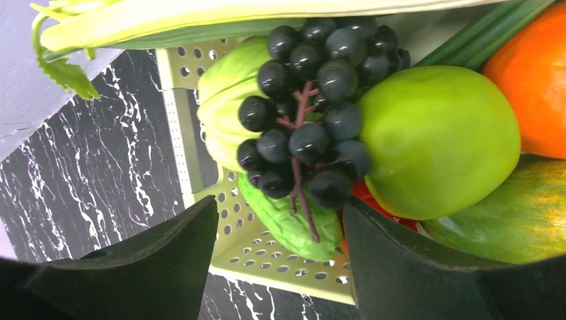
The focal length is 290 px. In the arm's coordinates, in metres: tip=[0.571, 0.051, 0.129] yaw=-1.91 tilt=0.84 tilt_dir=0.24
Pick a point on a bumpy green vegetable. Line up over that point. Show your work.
Bumpy green vegetable: pixel (286, 223)
Spot straight below the gripper: (279, 199)
Offset right in the image ≈ -0.012 m, after correcting for the viewing angle (in raw pixels, the point is right of the landing spot)
Offset up in the image ≈ -0.026 m
Image right, in the arm's axes = (cos(yaw), sin(yaw)) = (cos(-1.91), sin(-1.91)) = (-0.333, -0.943)
Image up, in the arm's axes = (-sin(yaw), cos(yaw)) = (0.943, -0.333)
Move = offset right * image right + offset up * image up = -0.012 * (-0.333, -0.943) + (-0.026) * (0.943, -0.333) = (-0.021, 0.020) m
New position = tip + move = (0.571, 0.051) + (-0.021, 0.020) = (0.550, 0.071) m
Distance to move = sqrt((-0.021)^2 + 0.020^2) = 0.029 m
Already lined up (within 0.02 m)? 0.029 >= 0.02, so no
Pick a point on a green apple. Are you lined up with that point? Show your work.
Green apple: pixel (441, 138)
Spot straight below the gripper: (279, 199)
Offset right in the image ≈ 0.071 m
Offset up in the image ≈ 0.034 m
Image right, in the arm's axes = (cos(yaw), sin(yaw)) = (cos(-1.91), sin(-1.91)) = (-0.333, -0.943)
Image up, in the arm's axes = (-sin(yaw), cos(yaw)) = (0.943, -0.333)
Move = offset right * image right + offset up * image up = 0.071 * (-0.333, -0.943) + 0.034 * (0.943, -0.333) = (0.008, -0.078) m
New position = tip + move = (0.571, 0.051) + (0.008, -0.078) = (0.579, -0.027) m
Distance to move = sqrt(0.008^2 + (-0.078)^2) = 0.078 m
Lined up (within 0.02 m)? 0.078 >= 0.02, so no
